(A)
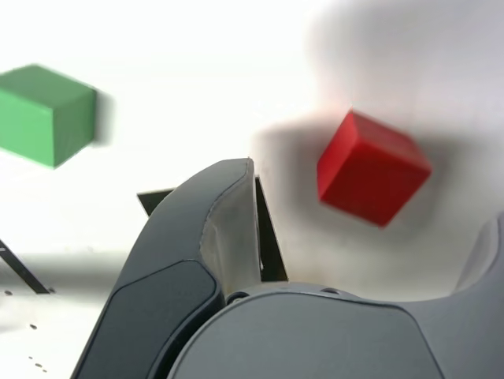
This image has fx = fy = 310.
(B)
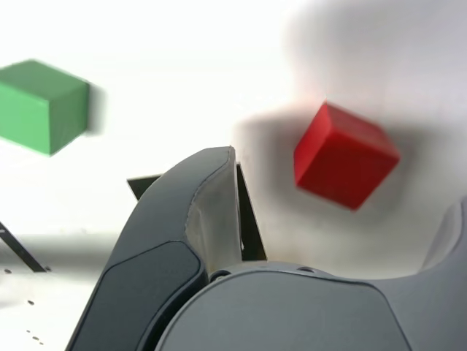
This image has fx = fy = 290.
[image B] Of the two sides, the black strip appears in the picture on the left.
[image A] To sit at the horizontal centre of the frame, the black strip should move right.
